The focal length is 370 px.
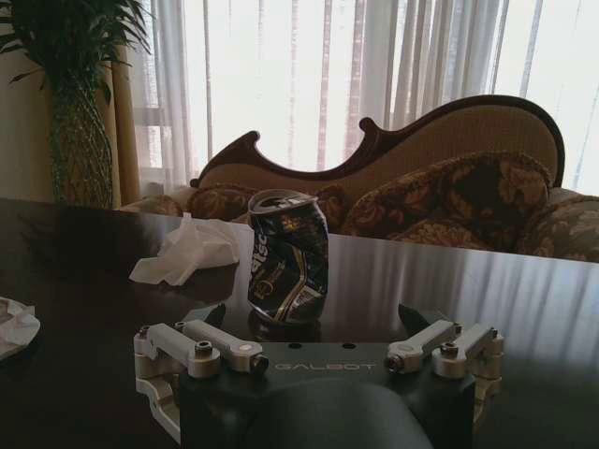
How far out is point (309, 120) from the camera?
2.254 metres

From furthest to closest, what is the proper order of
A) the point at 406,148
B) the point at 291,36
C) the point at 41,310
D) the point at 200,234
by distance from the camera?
the point at 291,36 > the point at 406,148 > the point at 200,234 > the point at 41,310

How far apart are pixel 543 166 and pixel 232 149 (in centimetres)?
131.4

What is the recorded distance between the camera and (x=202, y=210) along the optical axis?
63.39 inches

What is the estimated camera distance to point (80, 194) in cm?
201.0

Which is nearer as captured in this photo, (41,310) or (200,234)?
(41,310)

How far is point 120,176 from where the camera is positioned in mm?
2587

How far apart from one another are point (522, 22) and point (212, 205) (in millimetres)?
1833

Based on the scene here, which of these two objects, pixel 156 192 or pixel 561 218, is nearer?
pixel 561 218

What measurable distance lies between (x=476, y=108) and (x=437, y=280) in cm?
137.4

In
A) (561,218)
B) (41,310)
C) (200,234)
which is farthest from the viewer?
(561,218)

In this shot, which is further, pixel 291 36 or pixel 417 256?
pixel 291 36

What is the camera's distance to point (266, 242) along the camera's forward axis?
0.269m

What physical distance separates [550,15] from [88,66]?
2337 millimetres

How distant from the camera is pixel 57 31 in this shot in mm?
1660

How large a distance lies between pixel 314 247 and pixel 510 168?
50.23 inches

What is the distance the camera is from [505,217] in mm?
1272

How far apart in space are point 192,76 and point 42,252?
88.21 inches

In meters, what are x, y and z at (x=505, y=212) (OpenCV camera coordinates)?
(0.739, -0.048, 1.271)

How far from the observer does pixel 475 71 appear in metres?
1.987

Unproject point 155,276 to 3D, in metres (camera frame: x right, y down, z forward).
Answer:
(-0.132, 0.047, 0.347)

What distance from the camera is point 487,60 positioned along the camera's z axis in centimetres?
196.1

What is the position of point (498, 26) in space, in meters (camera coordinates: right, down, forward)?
(1.073, -1.054, 1.907)
